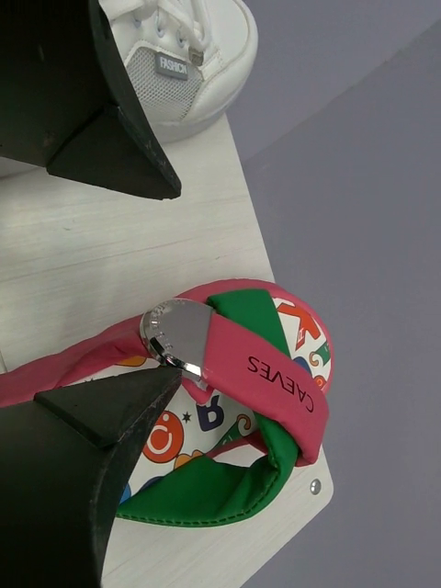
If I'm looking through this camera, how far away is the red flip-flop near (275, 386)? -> About 17.4 centimeters.
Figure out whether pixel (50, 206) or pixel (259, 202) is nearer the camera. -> Pixel (50, 206).
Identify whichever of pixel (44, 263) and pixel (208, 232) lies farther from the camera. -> Pixel (208, 232).
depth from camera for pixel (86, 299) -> About 20.9 centimeters.
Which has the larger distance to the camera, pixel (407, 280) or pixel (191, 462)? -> Pixel (407, 280).
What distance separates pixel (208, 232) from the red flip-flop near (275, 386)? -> About 13.0 centimeters.
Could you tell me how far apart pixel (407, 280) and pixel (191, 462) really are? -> About 28.6 centimeters.
